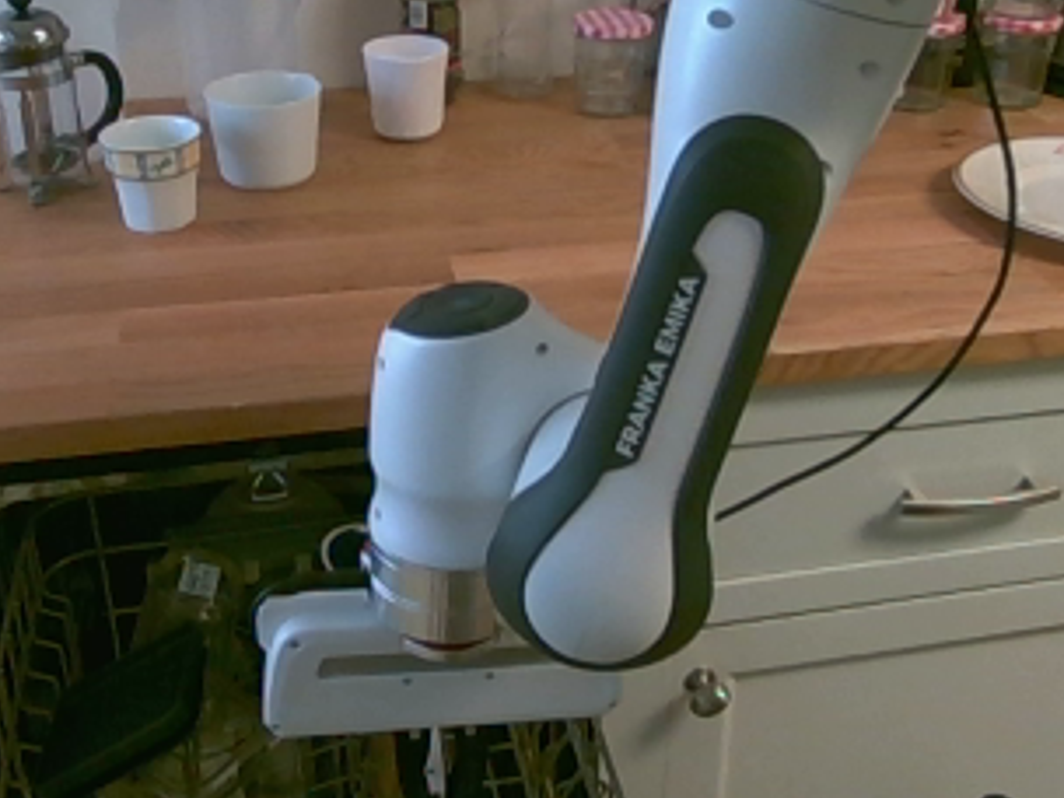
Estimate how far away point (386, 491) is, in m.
0.71
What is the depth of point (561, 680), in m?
0.77
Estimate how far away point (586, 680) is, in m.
0.77
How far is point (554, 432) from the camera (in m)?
0.67
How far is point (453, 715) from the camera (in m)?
0.77
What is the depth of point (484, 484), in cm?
69.2
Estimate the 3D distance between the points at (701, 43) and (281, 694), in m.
0.41
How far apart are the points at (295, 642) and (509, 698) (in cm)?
12.4
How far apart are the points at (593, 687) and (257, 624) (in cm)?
18.8
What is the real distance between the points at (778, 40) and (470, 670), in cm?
38.7
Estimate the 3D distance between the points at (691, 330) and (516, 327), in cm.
12.2
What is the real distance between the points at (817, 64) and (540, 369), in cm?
20.5
